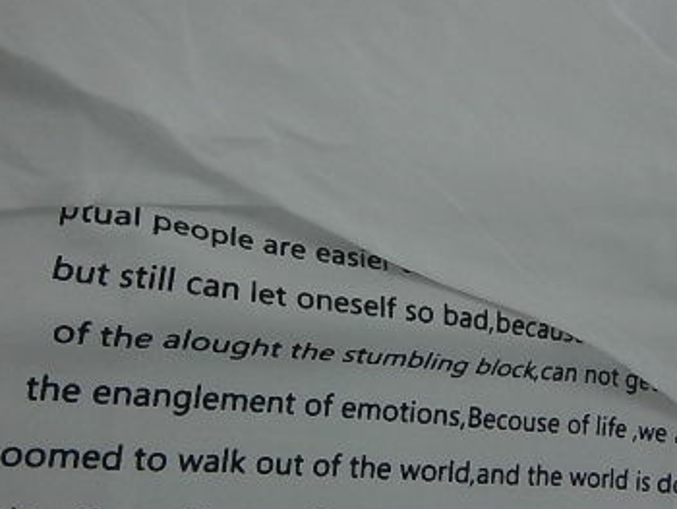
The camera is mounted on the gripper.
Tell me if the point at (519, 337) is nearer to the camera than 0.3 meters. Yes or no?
no
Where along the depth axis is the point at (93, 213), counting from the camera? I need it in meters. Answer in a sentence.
Measured from the camera, the point at (93, 213) is 0.333 meters away.
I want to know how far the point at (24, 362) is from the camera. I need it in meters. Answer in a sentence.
The image puts the point at (24, 362) at a depth of 0.323 meters.
